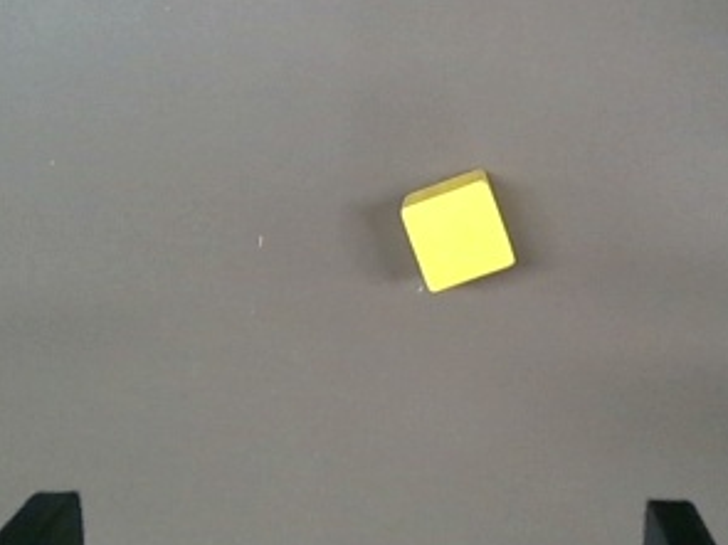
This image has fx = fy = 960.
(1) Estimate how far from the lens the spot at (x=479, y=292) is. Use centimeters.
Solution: about 56.5 cm
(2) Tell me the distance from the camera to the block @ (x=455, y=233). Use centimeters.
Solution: about 50.8 cm
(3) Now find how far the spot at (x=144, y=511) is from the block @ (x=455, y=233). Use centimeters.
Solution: about 27.2 cm
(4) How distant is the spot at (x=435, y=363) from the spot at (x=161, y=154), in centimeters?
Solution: about 20.3 cm
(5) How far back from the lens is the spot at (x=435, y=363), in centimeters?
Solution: about 57.8 cm
